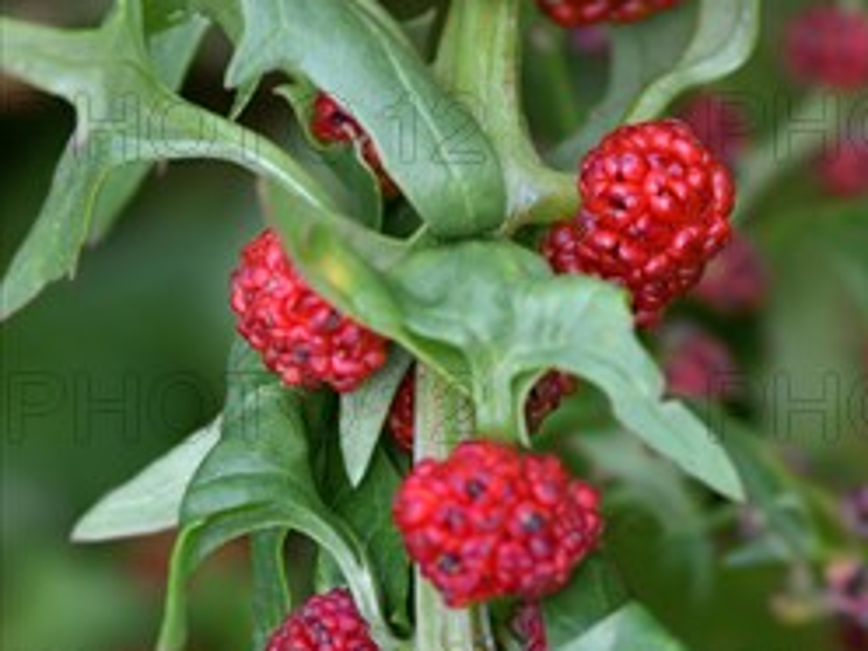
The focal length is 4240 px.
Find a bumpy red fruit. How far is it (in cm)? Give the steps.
Position in the image: (495, 523)
Edges: (393, 512), (600, 530)
Span in the image = sqrt((600 - 393)^2 + (530 - 512)^2) = 208 px
Physical span ≈ 1.2 cm
Depth = focal length * physical span / span in the image = 4240 * 1.2 / 208 = 24.5 cm
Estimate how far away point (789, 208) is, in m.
0.34
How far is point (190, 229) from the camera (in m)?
0.37
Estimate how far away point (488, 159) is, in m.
0.25
